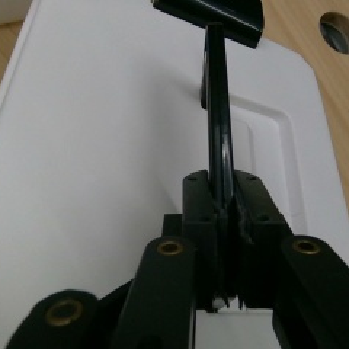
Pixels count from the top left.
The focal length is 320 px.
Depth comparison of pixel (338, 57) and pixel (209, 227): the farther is pixel (338, 57).
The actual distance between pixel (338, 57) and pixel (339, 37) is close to 4.2 centimetres.
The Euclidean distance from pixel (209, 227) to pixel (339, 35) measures 33.6 centimetres.
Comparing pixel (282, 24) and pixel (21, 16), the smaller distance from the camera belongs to pixel (21, 16).
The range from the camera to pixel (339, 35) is 32.2 centimetres.
